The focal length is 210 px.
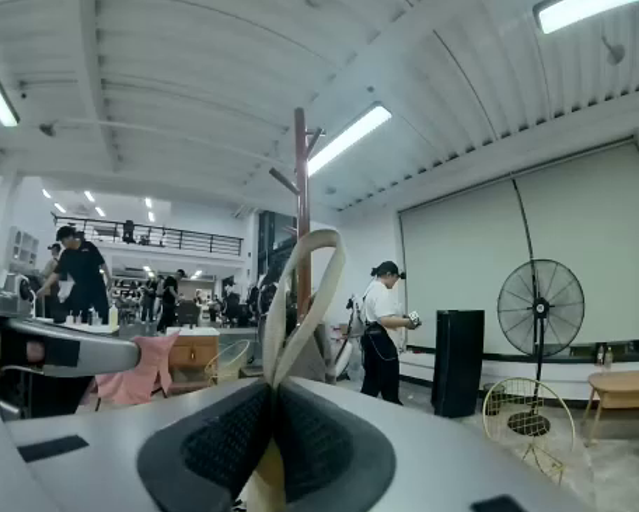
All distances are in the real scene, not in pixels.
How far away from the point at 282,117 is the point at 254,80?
0.546m

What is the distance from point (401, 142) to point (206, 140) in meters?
2.440

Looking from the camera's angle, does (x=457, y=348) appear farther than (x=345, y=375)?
No

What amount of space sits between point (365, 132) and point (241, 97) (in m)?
1.257

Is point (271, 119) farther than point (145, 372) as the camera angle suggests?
Yes

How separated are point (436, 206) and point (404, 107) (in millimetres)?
1760

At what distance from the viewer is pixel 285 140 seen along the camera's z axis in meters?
2.443

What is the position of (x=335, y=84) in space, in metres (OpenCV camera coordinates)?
(0.225, -1.621, 1.759)

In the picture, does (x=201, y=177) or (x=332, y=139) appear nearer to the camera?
(x=332, y=139)

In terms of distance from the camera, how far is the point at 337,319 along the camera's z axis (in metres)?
4.417

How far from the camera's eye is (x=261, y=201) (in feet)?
11.424

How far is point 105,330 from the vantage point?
174.0 cm

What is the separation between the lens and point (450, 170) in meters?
2.969

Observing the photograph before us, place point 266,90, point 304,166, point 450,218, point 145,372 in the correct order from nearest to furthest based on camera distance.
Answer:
point 304,166
point 145,372
point 266,90
point 450,218

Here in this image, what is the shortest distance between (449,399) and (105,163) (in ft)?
17.253

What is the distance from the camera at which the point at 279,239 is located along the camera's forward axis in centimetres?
626.3

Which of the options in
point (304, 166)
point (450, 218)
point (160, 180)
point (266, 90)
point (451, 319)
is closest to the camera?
point (304, 166)

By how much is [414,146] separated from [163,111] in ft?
10.140

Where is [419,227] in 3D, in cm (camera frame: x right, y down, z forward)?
(168.8, -47.3, 353.0)

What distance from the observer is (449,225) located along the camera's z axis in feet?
10.394

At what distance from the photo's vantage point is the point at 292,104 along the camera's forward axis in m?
1.960

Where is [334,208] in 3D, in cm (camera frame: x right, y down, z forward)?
(32.5, -100.9, 452.0)

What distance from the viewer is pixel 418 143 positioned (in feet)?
8.679
